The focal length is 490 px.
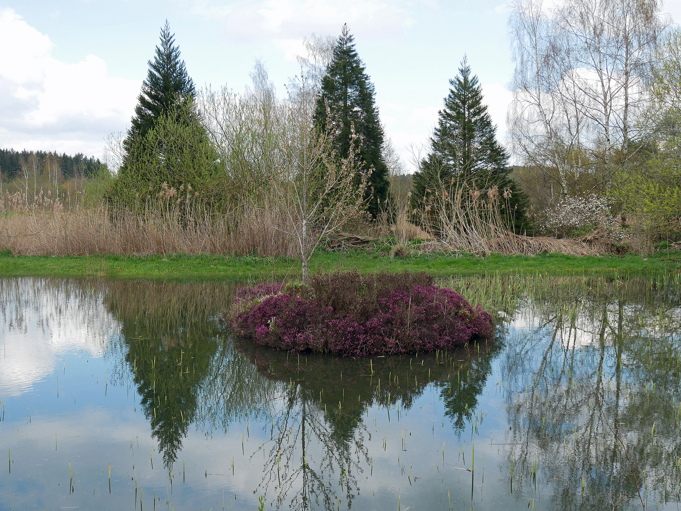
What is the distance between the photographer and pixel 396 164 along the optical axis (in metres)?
40.2

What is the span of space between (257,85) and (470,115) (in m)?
19.6

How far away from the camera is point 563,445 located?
12.4 ft

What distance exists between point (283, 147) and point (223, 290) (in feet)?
12.2

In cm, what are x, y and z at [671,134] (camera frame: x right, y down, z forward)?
(1041, -381, 1531)

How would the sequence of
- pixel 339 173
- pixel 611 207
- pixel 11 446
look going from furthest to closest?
pixel 611 207
pixel 339 173
pixel 11 446

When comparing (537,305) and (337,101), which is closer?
(537,305)

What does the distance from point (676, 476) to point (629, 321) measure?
5356 mm

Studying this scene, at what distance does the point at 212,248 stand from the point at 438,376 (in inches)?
500

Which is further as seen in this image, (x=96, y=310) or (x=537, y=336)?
(x=96, y=310)

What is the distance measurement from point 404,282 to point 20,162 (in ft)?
238

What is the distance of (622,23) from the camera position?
849 inches

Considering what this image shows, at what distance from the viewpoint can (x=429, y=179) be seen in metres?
20.4

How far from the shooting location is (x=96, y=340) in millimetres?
7066

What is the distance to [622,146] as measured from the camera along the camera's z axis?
20.5 metres

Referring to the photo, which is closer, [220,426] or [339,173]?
[220,426]

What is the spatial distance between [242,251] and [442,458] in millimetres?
13644

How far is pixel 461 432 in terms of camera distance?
4.13m

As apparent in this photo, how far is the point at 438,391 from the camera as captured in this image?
5.08 m

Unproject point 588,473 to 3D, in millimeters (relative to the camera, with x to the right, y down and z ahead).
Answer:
(1736, 1524, 3398)

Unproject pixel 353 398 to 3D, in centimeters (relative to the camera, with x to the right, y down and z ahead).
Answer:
(13, 143, 488)

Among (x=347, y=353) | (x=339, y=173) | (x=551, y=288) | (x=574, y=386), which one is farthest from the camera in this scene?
(x=551, y=288)

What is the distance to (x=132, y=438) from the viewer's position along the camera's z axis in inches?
157
